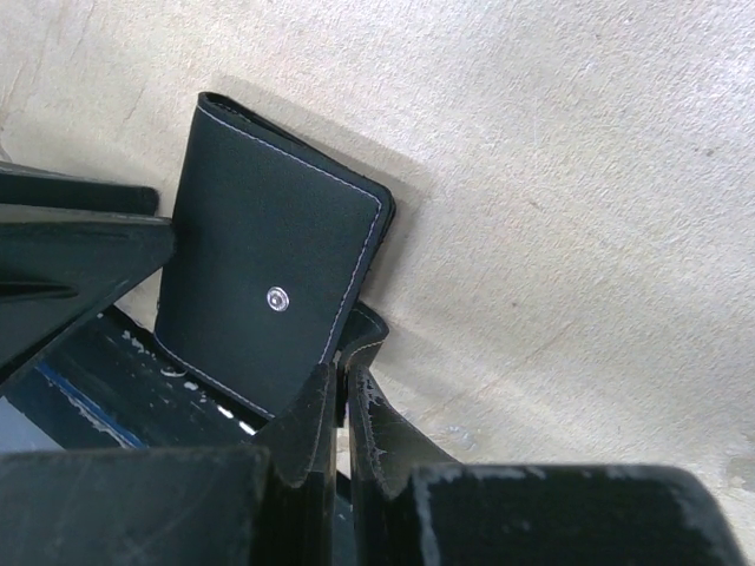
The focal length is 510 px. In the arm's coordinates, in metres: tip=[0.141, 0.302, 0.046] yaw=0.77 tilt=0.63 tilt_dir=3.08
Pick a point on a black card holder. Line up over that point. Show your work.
Black card holder: at (281, 218)
Going straight down, the gripper lands at: (388, 336)
Offset right in the picture ≈ -0.032 m
Offset up in the picture ≈ 0.040 m
Picture right, in the arm's axes = (cos(yaw), sin(yaw)) = (cos(0.77), sin(0.77)) = (0.718, 0.696)
Picture up, in the arm's axes = (-sin(yaw), cos(yaw)) = (-0.696, 0.718)
Move = offset right * picture right + offset up * picture up = -0.032 * (0.718, 0.696) + 0.040 * (-0.696, 0.718) = (-0.051, 0.006) m
New position = tip + move = (0.141, 0.302) + (-0.051, 0.006) = (0.090, 0.308) m
Distance to move = sqrt((-0.051)^2 + 0.006^2) = 0.051 m
Lined up before the move (within 0.02 m)? 0.051 >= 0.02, so no
